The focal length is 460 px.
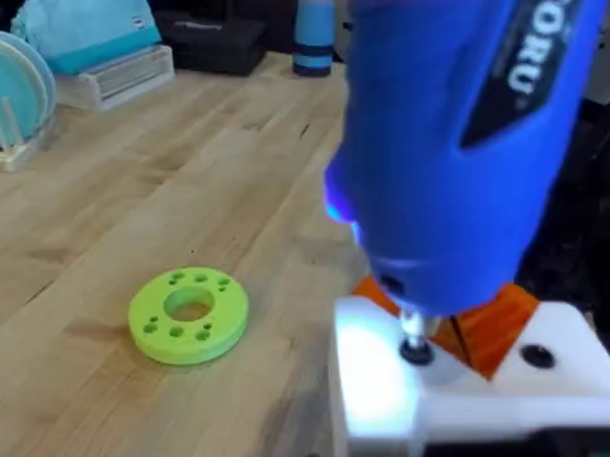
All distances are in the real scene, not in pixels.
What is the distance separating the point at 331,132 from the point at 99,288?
397 millimetres

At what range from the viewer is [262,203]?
0.510m

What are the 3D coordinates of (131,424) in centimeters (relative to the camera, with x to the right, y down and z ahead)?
(-11.0, 12.4, 29.5)

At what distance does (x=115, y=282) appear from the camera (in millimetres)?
398

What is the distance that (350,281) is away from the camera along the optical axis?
41.7 centimetres

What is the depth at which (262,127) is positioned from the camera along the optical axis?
670mm

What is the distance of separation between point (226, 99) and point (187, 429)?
1.851 feet

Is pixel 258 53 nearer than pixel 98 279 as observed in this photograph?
No

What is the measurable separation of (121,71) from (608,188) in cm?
65.0

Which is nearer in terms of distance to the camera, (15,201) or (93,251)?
(93,251)

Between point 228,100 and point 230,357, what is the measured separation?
50.3cm

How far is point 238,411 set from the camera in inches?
12.05

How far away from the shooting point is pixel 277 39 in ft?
5.129

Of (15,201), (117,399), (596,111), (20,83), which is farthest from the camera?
(20,83)

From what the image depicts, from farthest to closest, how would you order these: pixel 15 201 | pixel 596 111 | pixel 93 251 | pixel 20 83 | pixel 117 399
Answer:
pixel 20 83 > pixel 15 201 > pixel 93 251 > pixel 596 111 > pixel 117 399

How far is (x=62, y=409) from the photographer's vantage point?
30.1 centimetres

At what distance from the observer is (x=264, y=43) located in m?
0.927

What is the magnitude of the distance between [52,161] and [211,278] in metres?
0.305

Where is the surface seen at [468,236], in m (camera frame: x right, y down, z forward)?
(0.032, 0.002, 0.090)

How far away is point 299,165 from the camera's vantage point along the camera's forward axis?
23.06 inches

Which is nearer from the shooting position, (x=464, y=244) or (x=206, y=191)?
(x=464, y=244)

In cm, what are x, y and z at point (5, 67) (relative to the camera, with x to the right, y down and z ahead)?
(-32.9, -17.7, 51.9)

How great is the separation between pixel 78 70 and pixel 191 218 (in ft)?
1.076
